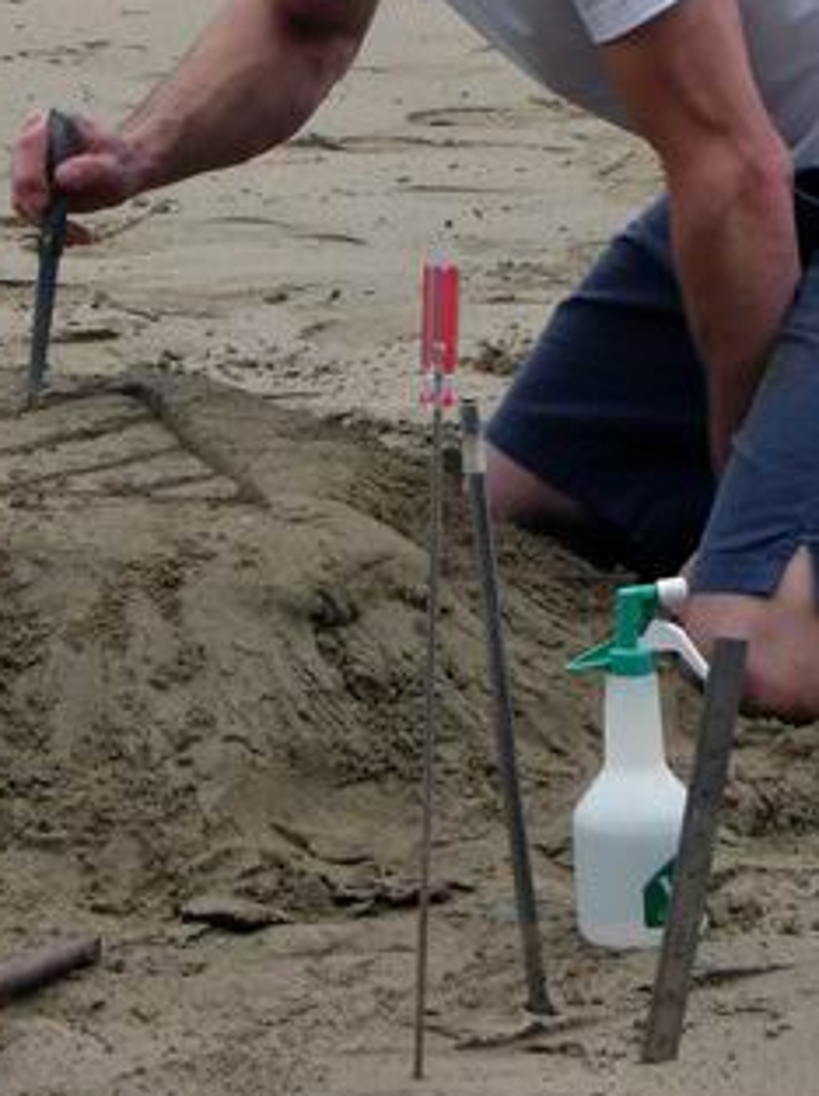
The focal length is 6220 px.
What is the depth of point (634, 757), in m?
5.708
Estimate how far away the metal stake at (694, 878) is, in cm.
524.6
